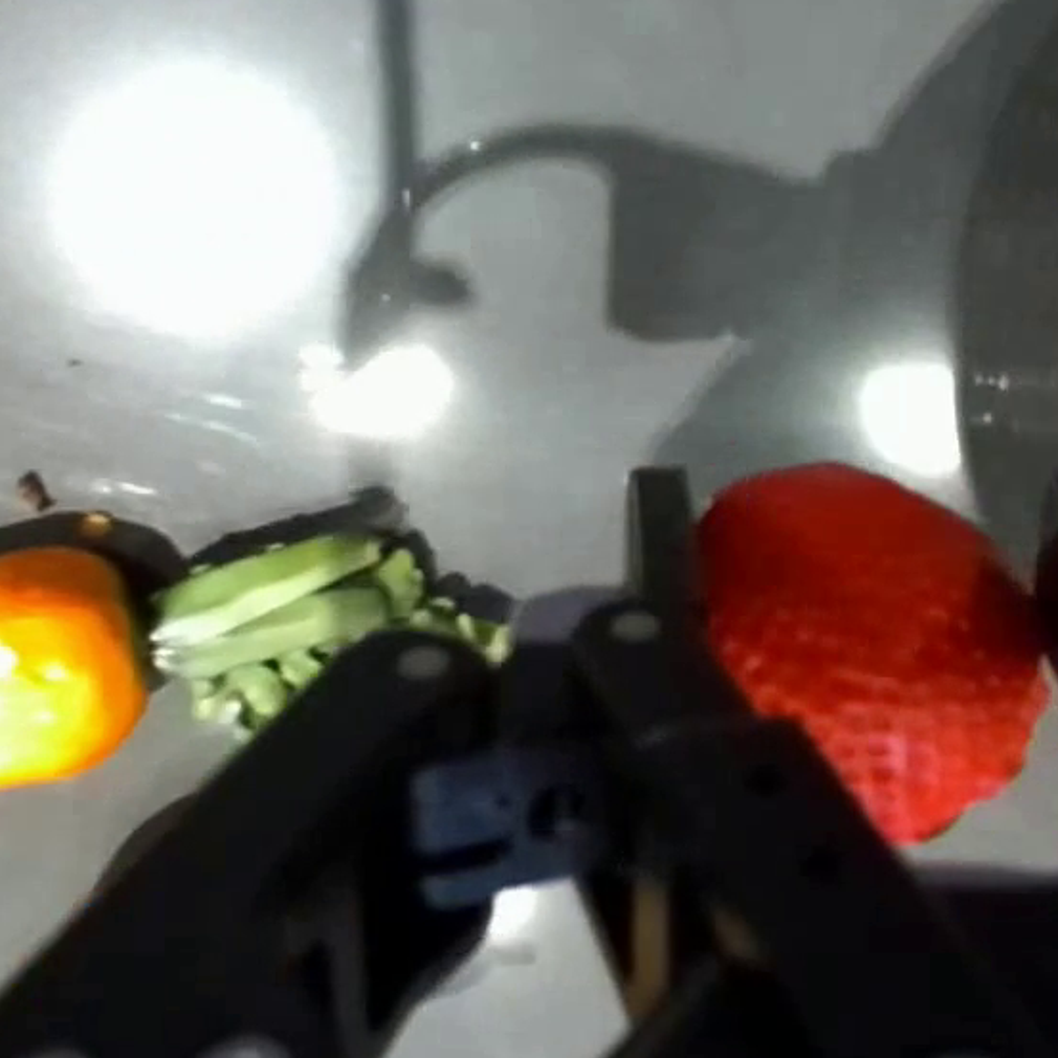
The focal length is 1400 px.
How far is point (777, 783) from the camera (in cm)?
9.6
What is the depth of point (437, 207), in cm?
25.9
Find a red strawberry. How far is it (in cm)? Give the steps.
Pixel: (875, 634)
Endpoints: (732, 487), (1019, 769)
Apparent size = √((1019 − 732)² + (769 − 487)²) = 402 px
Real size ≈ 4.4 cm
Distance = focal length × real size ÷ apparent size = 1400 × 4.4 ÷ 402 = 15.3 cm
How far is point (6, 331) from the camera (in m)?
0.260
